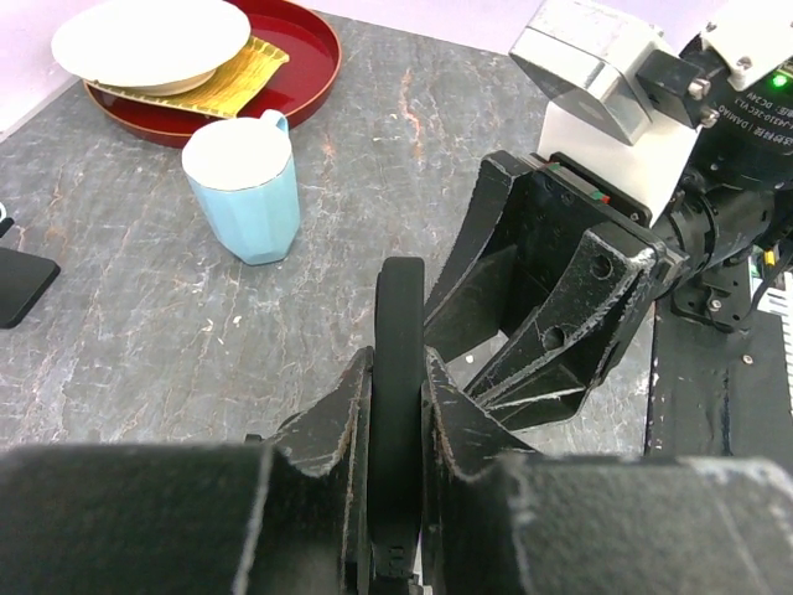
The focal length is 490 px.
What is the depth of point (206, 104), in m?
0.52
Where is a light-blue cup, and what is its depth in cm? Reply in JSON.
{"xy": [238, 161], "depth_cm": 36.8}
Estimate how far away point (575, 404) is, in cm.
22.0
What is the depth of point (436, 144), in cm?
55.7
